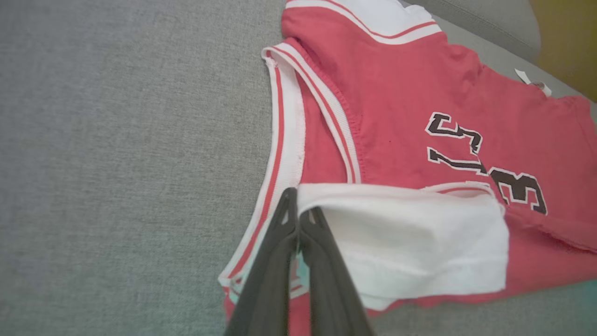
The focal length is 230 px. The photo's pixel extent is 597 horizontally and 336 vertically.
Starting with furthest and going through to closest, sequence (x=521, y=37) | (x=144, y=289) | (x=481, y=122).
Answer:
(x=521, y=37) → (x=481, y=122) → (x=144, y=289)

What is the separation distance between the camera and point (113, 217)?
11.3cm

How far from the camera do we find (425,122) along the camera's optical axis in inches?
7.28

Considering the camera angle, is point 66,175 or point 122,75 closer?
point 66,175

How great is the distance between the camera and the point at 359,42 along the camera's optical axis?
18.2cm

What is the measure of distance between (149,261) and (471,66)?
0.999ft

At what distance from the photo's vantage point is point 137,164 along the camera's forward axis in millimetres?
123

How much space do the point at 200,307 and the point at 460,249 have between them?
13.0 centimetres

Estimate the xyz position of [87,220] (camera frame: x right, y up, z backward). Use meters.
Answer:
(-0.105, -0.021, -0.110)

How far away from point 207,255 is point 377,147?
130mm

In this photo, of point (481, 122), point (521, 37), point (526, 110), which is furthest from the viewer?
point (521, 37)

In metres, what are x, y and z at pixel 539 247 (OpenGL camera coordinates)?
(0.199, -0.057, -0.177)

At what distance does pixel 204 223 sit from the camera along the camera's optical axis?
0.124 metres

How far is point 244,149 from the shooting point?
0.141m

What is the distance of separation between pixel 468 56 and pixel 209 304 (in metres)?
0.300

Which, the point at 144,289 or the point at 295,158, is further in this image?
the point at 295,158

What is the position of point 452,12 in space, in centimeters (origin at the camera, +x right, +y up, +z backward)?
(29.0, 31.3, -41.3)

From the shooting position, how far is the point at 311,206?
9.2 cm

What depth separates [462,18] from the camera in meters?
0.421

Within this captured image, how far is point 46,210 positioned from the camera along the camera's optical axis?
10.6cm

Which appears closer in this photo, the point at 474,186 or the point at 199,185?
the point at 199,185

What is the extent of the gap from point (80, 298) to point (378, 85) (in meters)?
0.225

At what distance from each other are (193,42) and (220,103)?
0.053 metres
